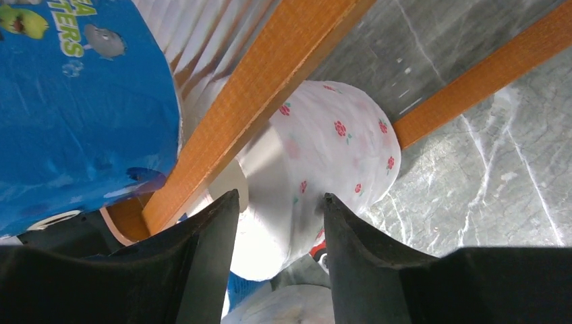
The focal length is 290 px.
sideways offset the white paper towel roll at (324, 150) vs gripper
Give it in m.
Right by 0.022m.
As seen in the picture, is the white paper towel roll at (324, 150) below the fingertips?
No.
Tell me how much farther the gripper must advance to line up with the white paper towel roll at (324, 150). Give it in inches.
0.6in.
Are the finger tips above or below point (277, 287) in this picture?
Above.
